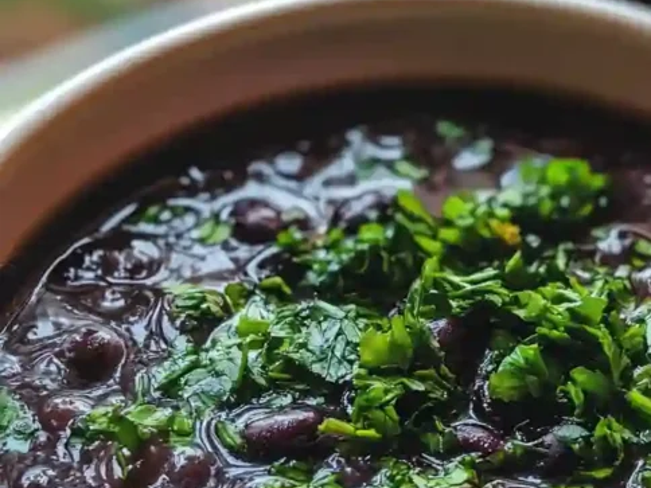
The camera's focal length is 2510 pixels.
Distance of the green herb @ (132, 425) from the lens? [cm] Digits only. 35.4
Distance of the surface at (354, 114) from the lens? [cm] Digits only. 41.8
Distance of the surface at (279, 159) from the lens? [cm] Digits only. 41.0
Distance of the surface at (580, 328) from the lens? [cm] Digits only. 36.0
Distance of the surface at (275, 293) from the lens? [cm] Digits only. 38.0
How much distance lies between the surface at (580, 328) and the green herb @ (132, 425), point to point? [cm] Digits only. 6.5
